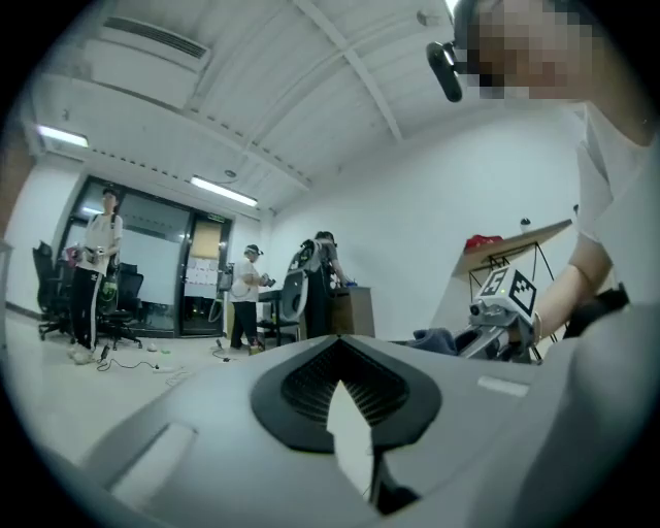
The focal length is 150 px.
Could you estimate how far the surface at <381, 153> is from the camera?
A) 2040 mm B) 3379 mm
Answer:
A
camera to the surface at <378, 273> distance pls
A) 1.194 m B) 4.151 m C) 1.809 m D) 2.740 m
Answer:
C
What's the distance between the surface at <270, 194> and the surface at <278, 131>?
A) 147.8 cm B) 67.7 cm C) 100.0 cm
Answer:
A
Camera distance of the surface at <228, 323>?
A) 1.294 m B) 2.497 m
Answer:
B
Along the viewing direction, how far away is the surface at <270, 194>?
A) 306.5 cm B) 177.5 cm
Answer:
A
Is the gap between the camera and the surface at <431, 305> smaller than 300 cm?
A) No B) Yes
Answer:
B
